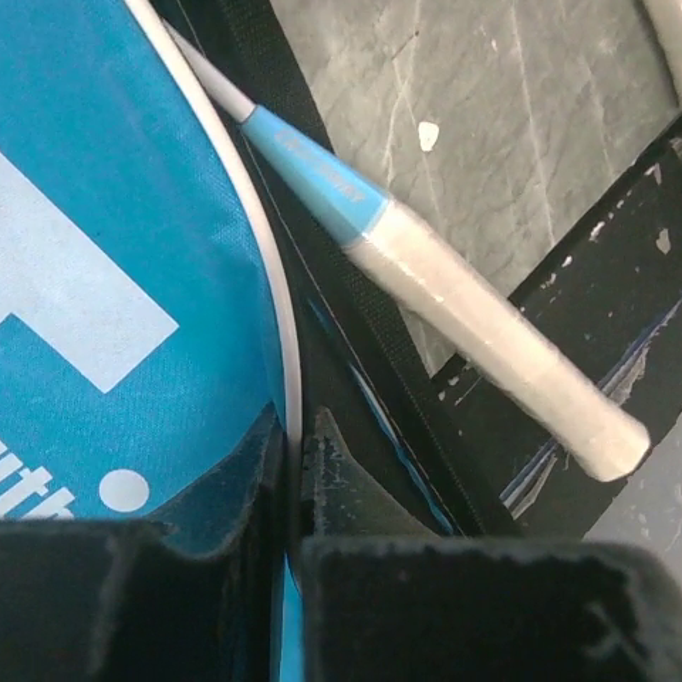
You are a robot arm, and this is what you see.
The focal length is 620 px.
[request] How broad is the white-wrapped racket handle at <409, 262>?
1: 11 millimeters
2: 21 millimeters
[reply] 2
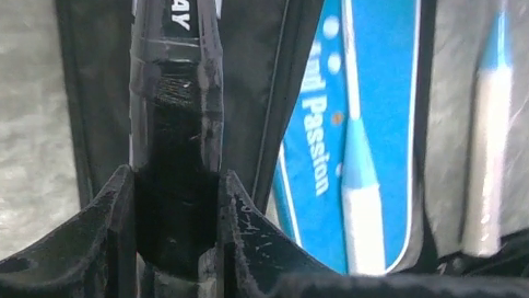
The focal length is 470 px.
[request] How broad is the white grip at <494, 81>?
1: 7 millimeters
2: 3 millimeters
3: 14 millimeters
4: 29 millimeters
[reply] 4
